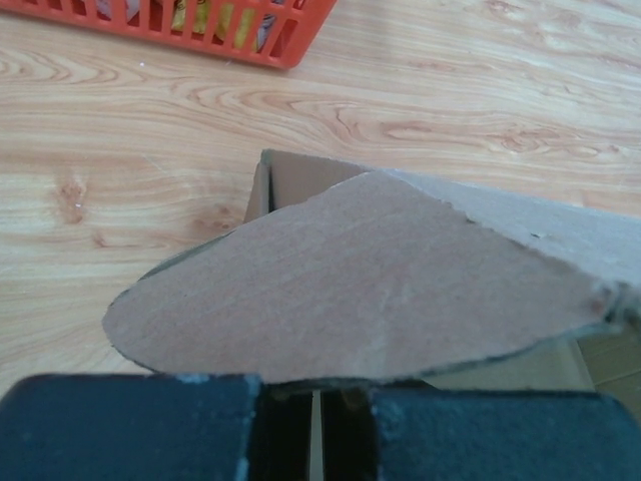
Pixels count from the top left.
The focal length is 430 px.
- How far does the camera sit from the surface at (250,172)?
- 30.8 cm
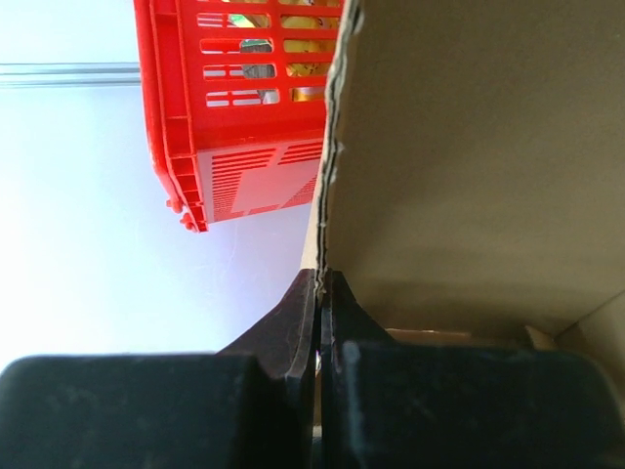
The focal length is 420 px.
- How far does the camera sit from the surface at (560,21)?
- 10.9 cm
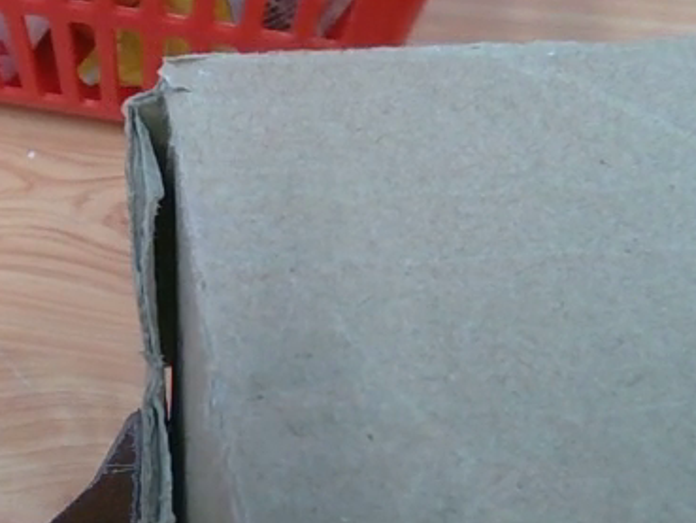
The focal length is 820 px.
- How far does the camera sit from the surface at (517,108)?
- 10.4 cm
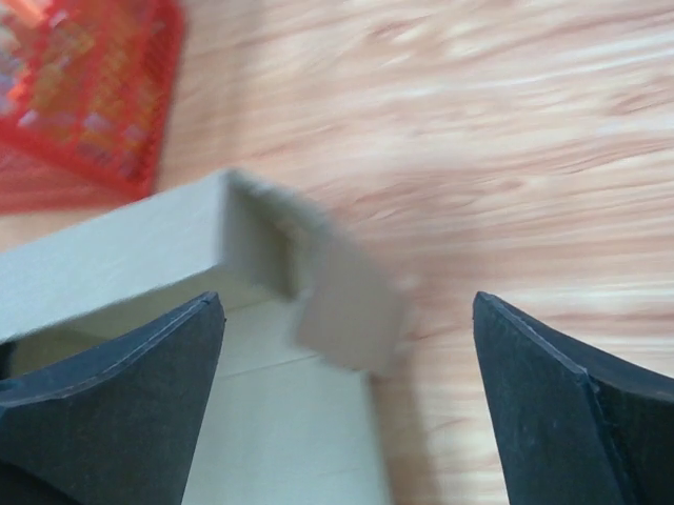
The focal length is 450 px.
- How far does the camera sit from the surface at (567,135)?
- 35.9 cm
